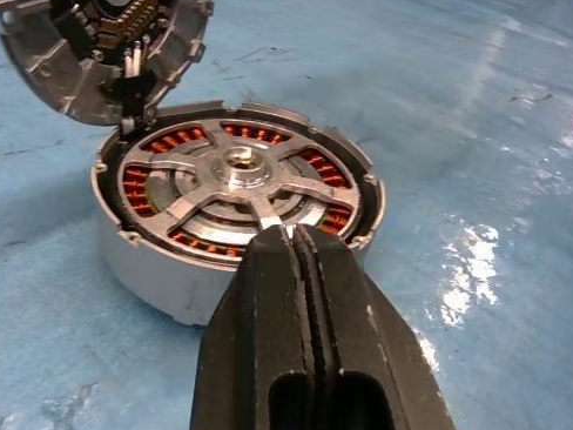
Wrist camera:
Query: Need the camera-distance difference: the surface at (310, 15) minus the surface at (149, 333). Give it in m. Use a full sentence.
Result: The additional distance from the camera to the surface at (310, 15), beyond the surface at (149, 333), is 0.290 metres.
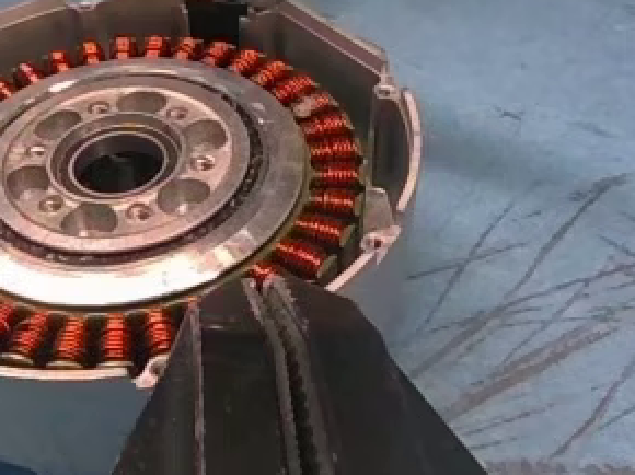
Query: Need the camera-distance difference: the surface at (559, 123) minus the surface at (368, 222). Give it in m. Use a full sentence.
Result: The additional distance from the camera to the surface at (559, 123), beyond the surface at (368, 222), is 0.062 metres.
